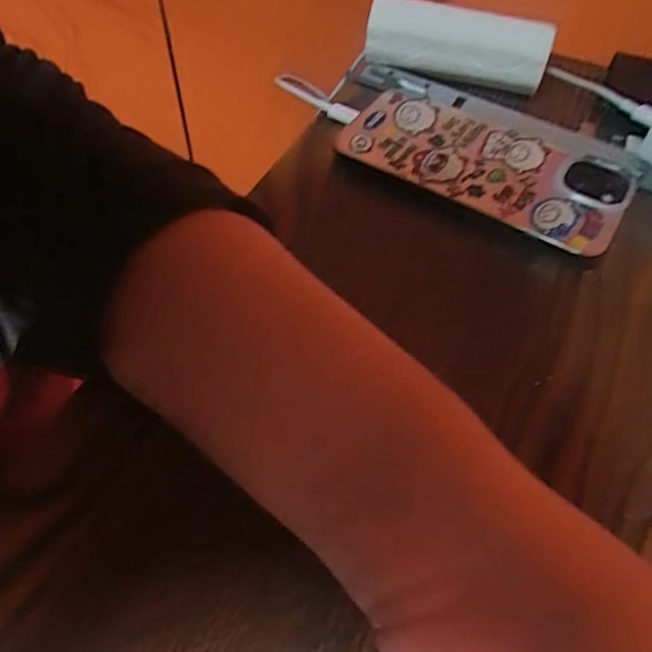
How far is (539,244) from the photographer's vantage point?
247 mm

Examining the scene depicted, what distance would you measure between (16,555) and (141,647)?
5.1 cm

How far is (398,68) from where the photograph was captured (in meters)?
0.322

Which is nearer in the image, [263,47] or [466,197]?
[466,197]

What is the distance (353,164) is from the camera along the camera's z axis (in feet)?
0.910

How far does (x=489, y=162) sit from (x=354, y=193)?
6.9 cm

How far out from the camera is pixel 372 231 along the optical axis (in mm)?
290

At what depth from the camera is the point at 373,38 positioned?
0.311 m

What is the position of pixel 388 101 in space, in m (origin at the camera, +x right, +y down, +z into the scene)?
(0.034, -0.121, 0.295)

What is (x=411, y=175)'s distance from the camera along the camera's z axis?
0.870 ft

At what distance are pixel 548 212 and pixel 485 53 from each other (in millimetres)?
104

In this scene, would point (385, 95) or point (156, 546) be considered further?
point (385, 95)

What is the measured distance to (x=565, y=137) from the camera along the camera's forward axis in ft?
0.926

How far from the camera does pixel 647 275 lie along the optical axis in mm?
242

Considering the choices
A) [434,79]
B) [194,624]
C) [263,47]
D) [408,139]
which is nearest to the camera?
[194,624]

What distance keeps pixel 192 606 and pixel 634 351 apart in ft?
0.634

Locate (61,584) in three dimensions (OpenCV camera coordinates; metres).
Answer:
(-0.082, 0.080, 0.165)

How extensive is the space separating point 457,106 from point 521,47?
4.1cm

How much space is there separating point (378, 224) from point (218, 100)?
318 mm

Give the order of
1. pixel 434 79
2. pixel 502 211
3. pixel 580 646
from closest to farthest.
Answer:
pixel 580 646 → pixel 502 211 → pixel 434 79

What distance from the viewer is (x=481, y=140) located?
0.281 metres

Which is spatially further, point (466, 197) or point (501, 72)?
point (501, 72)

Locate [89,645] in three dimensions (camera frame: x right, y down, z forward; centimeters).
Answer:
(-7.0, 9.4, 15.6)
